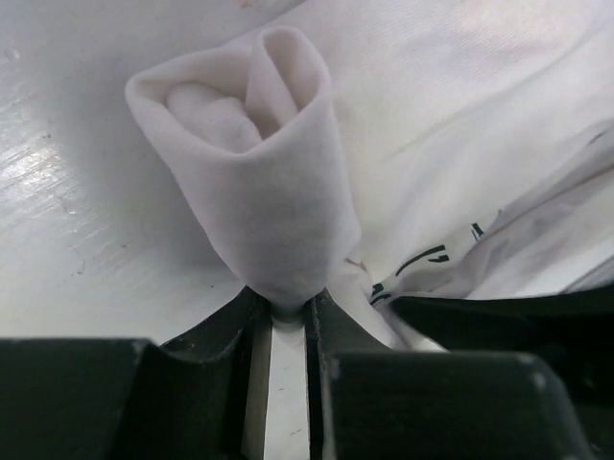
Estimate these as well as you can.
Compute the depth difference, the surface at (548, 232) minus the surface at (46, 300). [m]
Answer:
Just about 0.089 m.
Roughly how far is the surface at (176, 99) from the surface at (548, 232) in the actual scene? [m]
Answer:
~0.204 m
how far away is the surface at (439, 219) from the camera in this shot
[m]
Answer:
About 0.171 m from the camera.
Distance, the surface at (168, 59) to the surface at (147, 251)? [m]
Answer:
Roughly 0.061 m in a straight line.
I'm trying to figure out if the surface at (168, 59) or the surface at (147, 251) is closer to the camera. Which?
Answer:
Looks like the surface at (168, 59).
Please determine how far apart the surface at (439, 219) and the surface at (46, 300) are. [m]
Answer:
Somewhere around 0.155 m.
